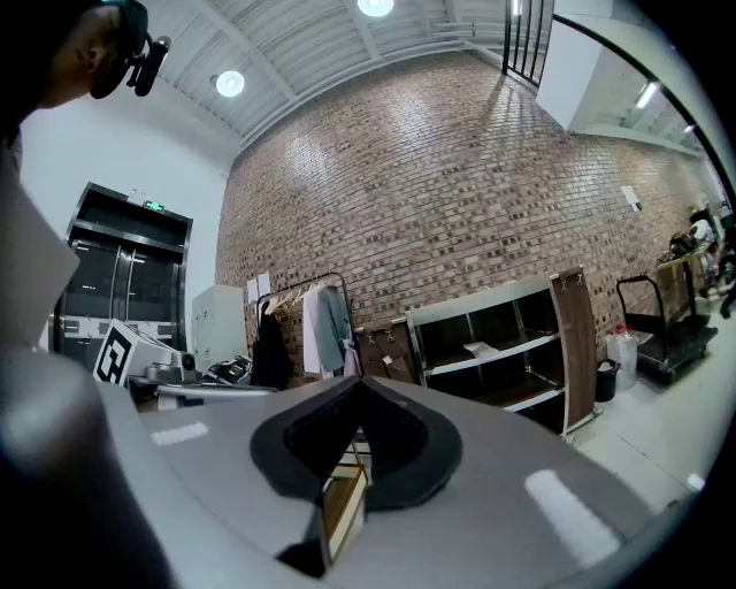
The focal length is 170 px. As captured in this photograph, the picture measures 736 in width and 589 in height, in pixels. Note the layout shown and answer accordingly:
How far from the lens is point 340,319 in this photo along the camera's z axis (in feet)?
4.124

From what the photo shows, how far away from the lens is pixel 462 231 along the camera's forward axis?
4.057ft

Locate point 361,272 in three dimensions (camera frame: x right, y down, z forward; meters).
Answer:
(-0.023, -0.172, 1.498)

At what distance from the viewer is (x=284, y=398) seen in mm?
74

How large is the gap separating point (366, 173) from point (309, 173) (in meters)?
0.808

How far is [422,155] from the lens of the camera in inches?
55.50

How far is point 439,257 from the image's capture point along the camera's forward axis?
128.4 centimetres

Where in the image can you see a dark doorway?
(125, 276)

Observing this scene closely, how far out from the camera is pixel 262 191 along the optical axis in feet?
7.234

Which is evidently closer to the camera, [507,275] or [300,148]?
[507,275]

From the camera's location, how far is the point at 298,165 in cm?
199.7

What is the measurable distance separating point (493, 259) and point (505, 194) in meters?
0.615

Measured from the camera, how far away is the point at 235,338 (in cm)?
175.9

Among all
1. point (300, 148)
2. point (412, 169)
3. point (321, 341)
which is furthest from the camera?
point (300, 148)

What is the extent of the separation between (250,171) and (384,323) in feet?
11.995

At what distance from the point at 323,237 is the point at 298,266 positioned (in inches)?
15.98

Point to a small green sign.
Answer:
(153, 207)

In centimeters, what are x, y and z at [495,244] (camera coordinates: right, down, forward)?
(101.7, -36.9, 113.7)
